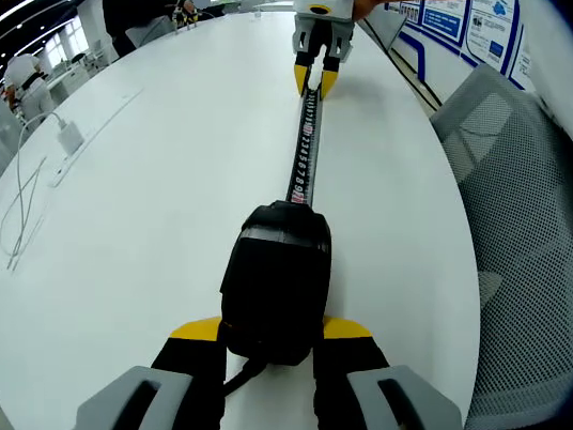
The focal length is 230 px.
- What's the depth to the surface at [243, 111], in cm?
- 29.3 centimetres
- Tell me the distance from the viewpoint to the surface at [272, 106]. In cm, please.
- 30.0 centimetres
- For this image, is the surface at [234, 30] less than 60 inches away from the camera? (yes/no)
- yes
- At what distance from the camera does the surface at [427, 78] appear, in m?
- 2.081 metres
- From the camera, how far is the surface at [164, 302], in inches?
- 6.0 inches
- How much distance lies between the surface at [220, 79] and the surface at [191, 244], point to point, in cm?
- 34.3 centimetres
